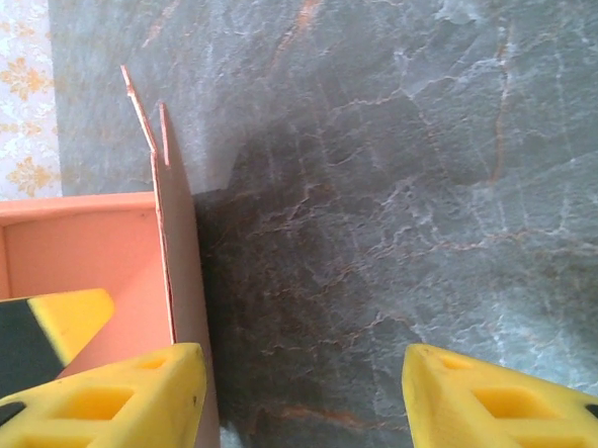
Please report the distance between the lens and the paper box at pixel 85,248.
About 22.7 centimeters
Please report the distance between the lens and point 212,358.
About 25.0 centimeters
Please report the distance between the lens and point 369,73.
About 13.7 centimeters
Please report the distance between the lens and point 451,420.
About 6.6 centimeters
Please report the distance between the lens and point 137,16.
About 29.6 centimeters
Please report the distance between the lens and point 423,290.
About 13.0 centimeters
